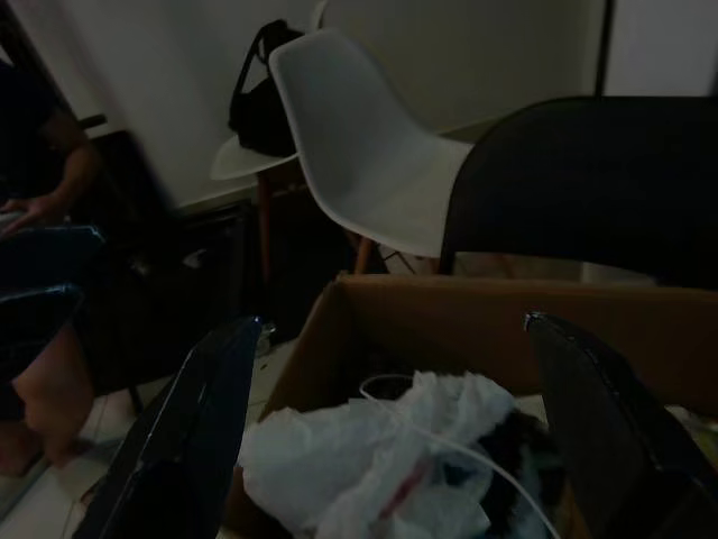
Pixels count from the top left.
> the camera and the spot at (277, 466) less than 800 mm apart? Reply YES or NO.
YES
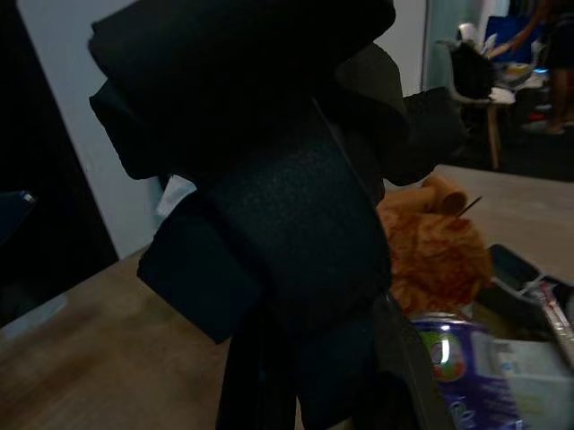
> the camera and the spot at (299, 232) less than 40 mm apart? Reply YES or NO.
NO
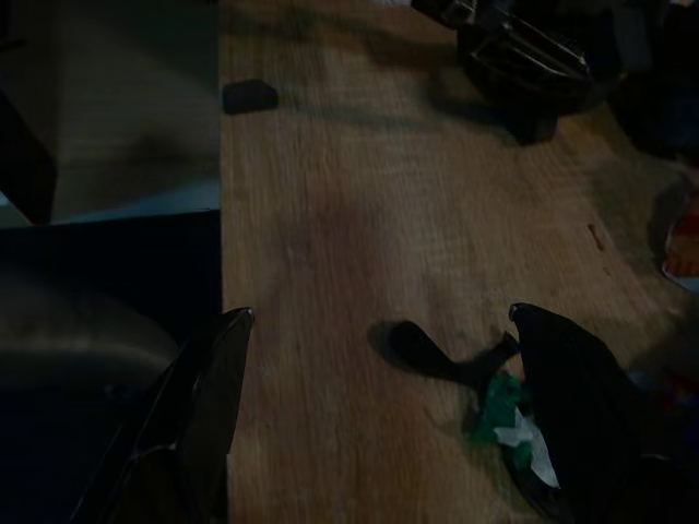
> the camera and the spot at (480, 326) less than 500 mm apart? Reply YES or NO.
YES
